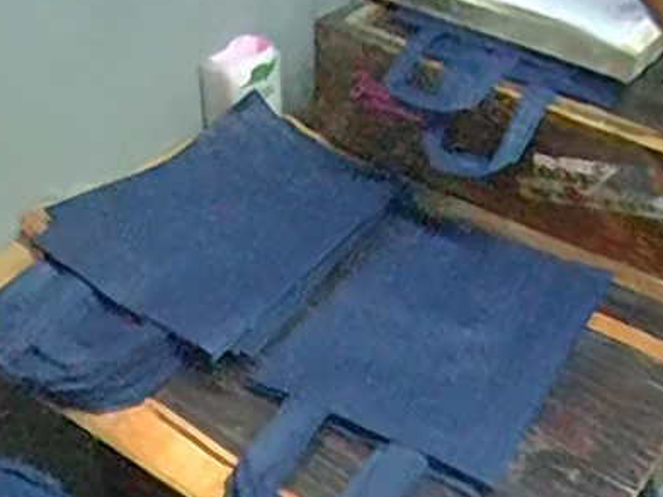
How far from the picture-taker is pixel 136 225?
1.11m

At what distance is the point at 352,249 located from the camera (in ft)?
3.62

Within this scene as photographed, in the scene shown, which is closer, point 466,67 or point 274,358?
point 274,358

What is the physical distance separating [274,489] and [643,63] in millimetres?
645

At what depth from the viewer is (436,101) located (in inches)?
44.46

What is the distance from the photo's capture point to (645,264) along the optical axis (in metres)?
1.07

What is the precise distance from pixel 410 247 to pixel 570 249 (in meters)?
0.18

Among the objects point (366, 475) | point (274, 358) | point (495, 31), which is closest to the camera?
point (366, 475)

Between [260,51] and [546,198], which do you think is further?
[260,51]

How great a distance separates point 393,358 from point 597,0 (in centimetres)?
59.3

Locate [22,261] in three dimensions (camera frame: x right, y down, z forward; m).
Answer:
(-0.340, 0.014, 1.059)

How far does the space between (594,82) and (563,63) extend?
5.2cm

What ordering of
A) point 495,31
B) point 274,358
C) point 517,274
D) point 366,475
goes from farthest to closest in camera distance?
point 495,31
point 517,274
point 274,358
point 366,475

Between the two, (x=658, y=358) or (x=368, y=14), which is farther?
(x=368, y=14)

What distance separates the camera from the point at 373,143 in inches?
48.26

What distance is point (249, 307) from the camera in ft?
3.33

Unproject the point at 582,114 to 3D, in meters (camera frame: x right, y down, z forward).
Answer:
(0.269, -0.143, 1.037)

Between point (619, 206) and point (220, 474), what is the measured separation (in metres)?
0.53

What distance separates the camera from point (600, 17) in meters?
1.28

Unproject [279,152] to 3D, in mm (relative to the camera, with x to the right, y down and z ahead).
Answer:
(-67, -124, 1253)

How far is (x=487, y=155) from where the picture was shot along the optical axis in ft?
3.68

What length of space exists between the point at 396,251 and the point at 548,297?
0.595 feet

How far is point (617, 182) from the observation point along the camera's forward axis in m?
1.05
